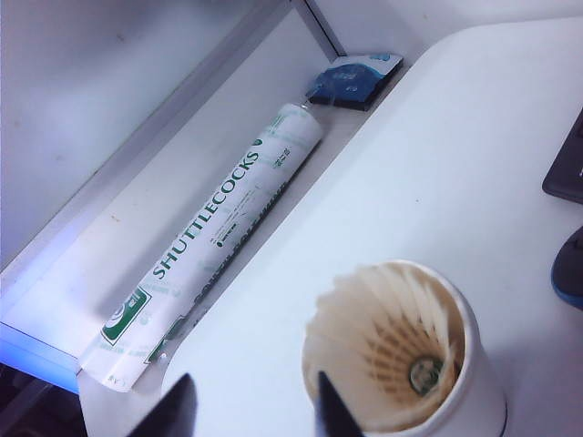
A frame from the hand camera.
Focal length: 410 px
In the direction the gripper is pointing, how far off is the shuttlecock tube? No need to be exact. 35 cm
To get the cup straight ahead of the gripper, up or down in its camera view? Down
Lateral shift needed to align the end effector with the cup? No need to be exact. 7 cm right
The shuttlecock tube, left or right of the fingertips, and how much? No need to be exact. 9 cm left
